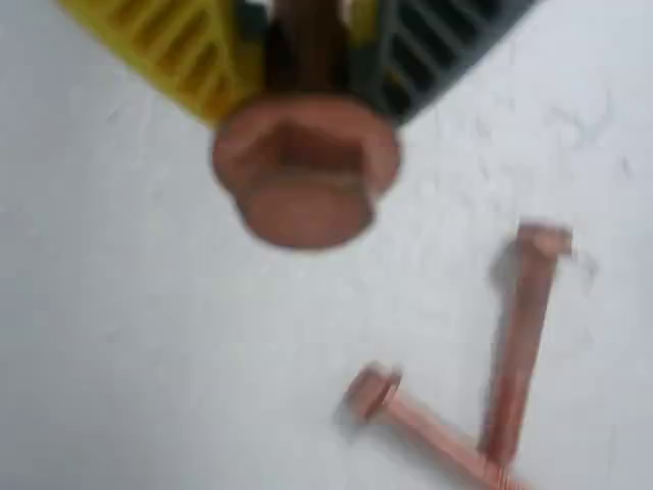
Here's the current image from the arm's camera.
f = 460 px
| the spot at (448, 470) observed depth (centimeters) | 27.9 |
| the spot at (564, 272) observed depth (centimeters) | 28.4 |
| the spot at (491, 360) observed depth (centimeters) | 28.3 |
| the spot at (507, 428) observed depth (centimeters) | 26.9 |
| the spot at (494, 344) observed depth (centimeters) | 28.4 |
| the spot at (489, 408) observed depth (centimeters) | 27.8 |
